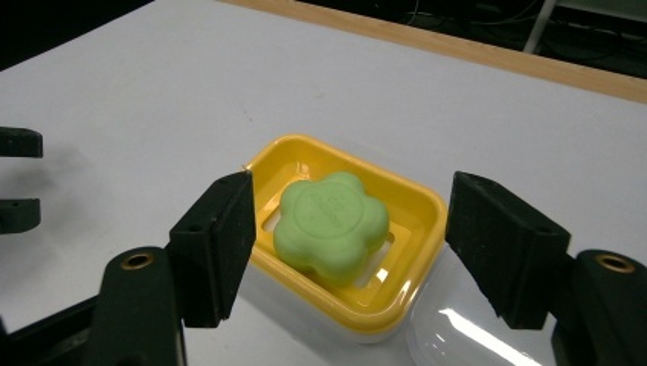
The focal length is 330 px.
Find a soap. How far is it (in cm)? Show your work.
Location: (331, 221)
Edge pixels: (281, 199), (381, 251)
Apparent size = sqrt((381 - 281)^2 + (251 - 199)^2) = 113 px
True size: about 6.4 cm
Depth = focal length * true size / apparent size = 330 * 6.4 / 113 = 18.7 cm
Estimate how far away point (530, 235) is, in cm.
6.9
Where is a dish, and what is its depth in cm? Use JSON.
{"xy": [415, 206], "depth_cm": 20.4}
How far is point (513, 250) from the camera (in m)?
0.073
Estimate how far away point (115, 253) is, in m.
0.228
